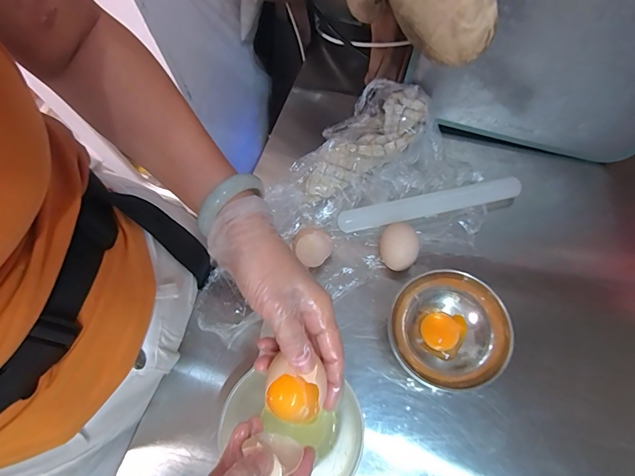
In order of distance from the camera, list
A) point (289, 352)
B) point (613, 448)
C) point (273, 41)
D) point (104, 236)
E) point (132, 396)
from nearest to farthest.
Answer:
point (289, 352) < point (104, 236) < point (132, 396) < point (613, 448) < point (273, 41)

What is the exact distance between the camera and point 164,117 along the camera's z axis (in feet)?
0.98

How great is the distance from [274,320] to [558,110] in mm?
400

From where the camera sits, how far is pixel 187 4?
48.9 centimetres

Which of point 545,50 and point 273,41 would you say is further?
point 273,41

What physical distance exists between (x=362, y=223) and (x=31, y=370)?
340 mm

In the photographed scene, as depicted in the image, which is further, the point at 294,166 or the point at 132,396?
the point at 294,166

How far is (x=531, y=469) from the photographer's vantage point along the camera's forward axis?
0.39 meters

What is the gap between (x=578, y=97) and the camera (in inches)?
16.51

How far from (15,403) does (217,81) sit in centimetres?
48.6

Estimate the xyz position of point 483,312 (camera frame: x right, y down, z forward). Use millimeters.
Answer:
(163, 73, 391)

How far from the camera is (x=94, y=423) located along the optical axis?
325 mm

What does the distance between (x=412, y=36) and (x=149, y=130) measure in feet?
0.78

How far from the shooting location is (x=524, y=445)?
0.40 metres

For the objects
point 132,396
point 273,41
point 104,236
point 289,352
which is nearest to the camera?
point 289,352

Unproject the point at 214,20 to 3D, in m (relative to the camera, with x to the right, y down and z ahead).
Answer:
(-0.144, -0.306, 0.558)

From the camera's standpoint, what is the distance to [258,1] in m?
0.56

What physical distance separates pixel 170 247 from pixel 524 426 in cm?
40.2

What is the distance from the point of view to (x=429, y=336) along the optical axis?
0.42 m

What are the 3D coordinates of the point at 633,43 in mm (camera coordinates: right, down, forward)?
(277, -171, 348)

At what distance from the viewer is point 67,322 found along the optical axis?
0.27m

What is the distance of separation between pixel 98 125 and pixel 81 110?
0.02 metres

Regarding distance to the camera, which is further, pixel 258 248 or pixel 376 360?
pixel 376 360
